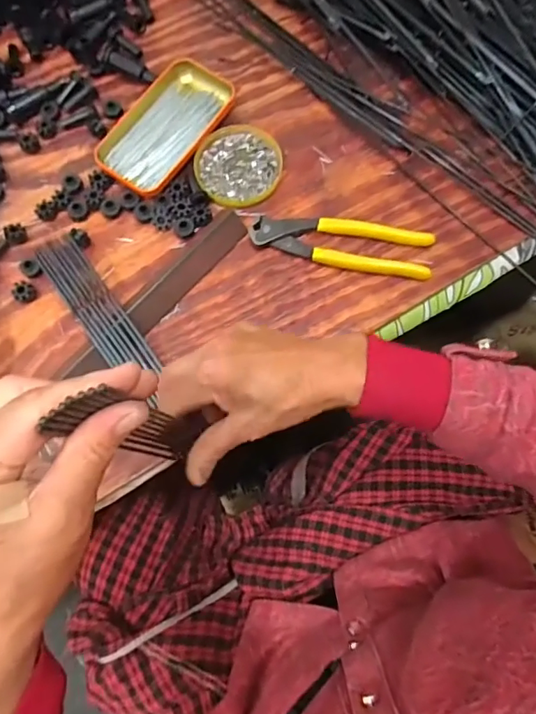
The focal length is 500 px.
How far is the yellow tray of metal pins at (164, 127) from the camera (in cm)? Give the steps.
Edge pixels: (212, 72), (118, 182)
Physical size parallel to the image plane ~ 14.1 cm
Apparent size = sqrt((212 - 118)**2 + (182 - 72)**2) = 145 px
Depth = focal length * physical size / apparent size = 500 * 14.1 / 145 = 48.6 cm
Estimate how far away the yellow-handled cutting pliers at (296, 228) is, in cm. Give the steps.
Edge pixels: (252, 223), (427, 247)
Physical size parallel to the image plane ~ 16.1 cm
Apparent size = sqrt((427 - 252)**2 + (247 - 223)**2) = 177 px
Depth = focal length * physical size / apparent size = 500 * 16.1 / 177 = 45.5 cm
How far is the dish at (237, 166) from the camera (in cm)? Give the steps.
Edge pixels: (192, 166), (283, 166)
Physical size parallel to the image plane ~ 8.8 cm
Apparent size = 283 - 192 = 91 px
Depth = focal length * physical size / apparent size = 500 * 8.8 / 91 = 48.4 cm
